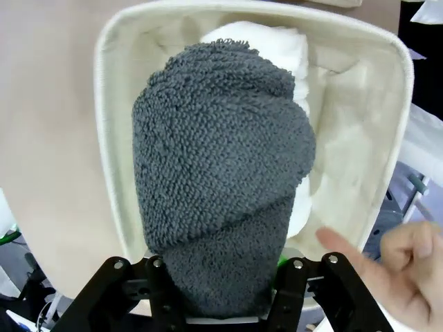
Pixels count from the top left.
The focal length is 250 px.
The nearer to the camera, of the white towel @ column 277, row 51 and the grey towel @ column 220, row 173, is the grey towel.
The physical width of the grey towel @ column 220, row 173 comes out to 6.3 cm.
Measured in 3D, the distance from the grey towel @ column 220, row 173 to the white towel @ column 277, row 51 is 11.8 cm.
